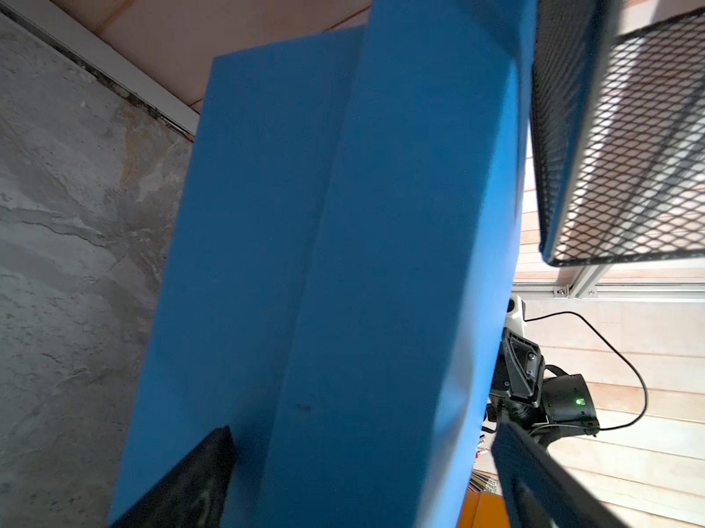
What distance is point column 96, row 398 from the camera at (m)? Depth: 0.199 m.
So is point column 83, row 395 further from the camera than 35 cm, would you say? No
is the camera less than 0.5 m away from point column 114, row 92 Yes
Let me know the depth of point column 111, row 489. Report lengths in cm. Its depth is about 20.2 cm.
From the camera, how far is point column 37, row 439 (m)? Estimated at 0.176 m.
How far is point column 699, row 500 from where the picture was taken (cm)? It's about 52.5 cm away.
